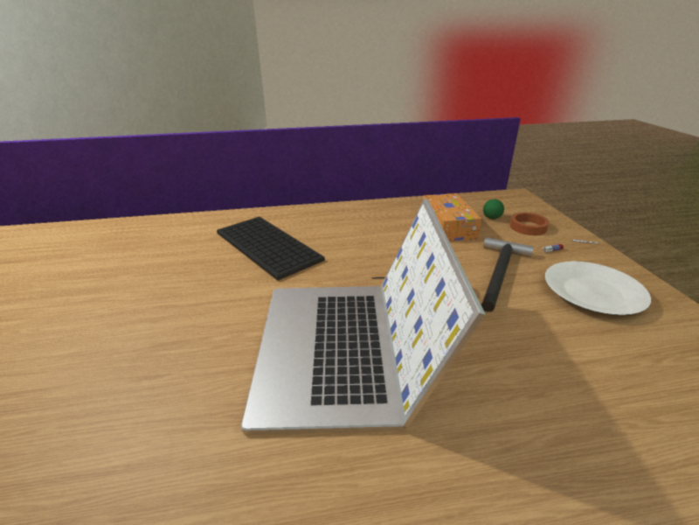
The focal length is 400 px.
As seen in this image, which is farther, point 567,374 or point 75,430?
point 567,374

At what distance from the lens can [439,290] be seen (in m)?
0.57

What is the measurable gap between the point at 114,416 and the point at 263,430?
0.735ft

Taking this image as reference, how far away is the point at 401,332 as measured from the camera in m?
0.65

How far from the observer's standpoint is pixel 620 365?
65.7 centimetres

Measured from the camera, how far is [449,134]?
1.34 m

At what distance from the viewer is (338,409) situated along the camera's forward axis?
1.882ft

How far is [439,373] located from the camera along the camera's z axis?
50.0 centimetres

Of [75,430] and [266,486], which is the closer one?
[266,486]

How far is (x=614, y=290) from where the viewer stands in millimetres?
828

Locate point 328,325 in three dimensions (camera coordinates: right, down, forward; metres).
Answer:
(-0.037, 0.113, 0.730)

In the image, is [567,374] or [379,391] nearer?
[379,391]

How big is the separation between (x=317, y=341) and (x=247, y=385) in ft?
0.44

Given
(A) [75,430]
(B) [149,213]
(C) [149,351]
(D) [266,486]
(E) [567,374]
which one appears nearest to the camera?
(D) [266,486]

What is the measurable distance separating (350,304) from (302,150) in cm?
68.2

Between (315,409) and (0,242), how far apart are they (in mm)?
1009

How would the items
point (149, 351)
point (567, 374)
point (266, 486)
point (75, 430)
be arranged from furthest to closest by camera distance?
point (149, 351), point (567, 374), point (75, 430), point (266, 486)

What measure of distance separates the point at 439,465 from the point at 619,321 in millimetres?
480

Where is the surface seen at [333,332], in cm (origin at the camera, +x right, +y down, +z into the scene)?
(-2.9, 12.4, 71.1)

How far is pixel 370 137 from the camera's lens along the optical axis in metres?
1.30

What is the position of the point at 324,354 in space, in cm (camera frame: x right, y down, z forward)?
(-4.1, 15.3, 66.7)

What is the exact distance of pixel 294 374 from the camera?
2.070 ft

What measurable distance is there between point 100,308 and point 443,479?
70.3 cm
